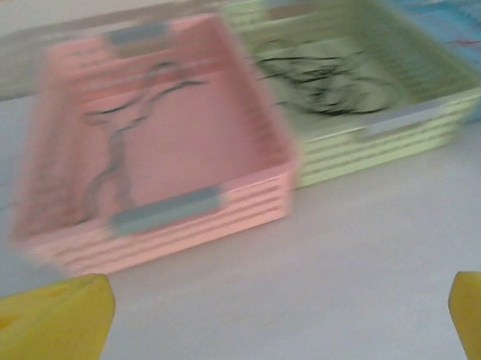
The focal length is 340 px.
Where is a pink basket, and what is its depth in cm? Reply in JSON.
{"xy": [159, 155], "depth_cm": 38.0}
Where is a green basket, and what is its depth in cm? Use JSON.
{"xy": [431, 88], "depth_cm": 39.5}
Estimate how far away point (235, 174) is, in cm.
35.7
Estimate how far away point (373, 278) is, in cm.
28.1
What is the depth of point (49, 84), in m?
0.361
